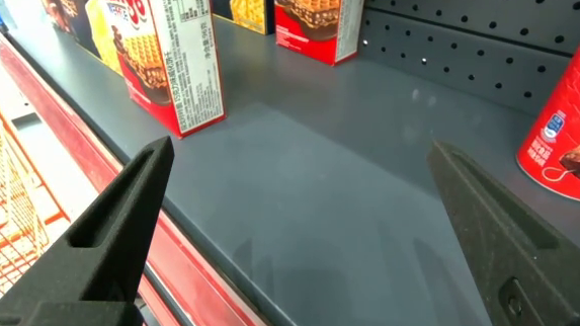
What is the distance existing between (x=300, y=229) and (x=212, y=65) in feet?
0.503

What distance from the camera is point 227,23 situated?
505 mm

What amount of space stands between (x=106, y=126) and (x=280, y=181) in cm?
17.9

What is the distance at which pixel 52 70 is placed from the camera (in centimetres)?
38.6

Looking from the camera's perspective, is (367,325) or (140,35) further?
(140,35)

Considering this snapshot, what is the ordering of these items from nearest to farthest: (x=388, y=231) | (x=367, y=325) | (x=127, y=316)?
(x=127, y=316)
(x=367, y=325)
(x=388, y=231)

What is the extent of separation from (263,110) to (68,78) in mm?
237

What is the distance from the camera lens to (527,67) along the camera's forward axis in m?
0.323

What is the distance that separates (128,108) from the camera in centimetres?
32.9

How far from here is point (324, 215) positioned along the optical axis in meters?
0.241

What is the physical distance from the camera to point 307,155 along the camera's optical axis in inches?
11.32

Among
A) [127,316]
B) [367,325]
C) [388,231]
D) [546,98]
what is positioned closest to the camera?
[127,316]

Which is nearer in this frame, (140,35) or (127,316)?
(127,316)

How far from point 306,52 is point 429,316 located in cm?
33.4

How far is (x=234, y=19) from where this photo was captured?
0.507 metres

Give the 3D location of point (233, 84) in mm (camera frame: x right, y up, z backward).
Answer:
(-64, 88, -370)

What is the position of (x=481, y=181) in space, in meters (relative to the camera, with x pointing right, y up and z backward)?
(0.056, -0.005, -0.100)

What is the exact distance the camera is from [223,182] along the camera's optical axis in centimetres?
26.0

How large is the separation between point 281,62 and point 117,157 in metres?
0.225

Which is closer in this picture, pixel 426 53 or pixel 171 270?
pixel 171 270

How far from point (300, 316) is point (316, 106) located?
0.696 feet

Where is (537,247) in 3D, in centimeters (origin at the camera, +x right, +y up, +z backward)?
(5.8, -2.0, -8.0)

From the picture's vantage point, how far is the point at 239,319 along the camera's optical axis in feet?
0.620
